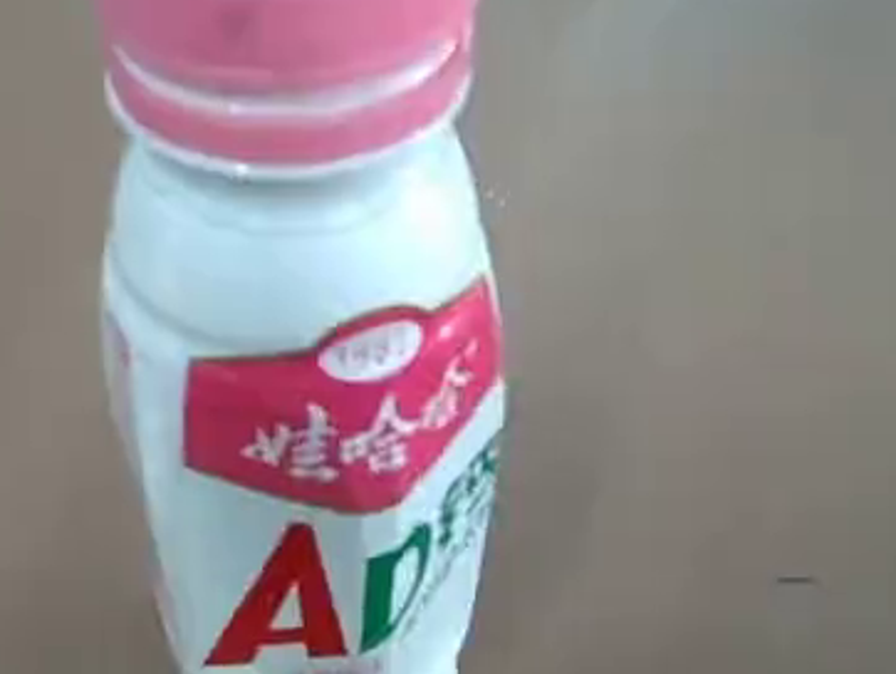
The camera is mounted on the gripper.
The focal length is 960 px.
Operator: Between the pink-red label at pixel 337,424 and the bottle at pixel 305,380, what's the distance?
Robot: ~0.8 cm
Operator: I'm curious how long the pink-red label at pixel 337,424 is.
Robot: ~4.6 cm
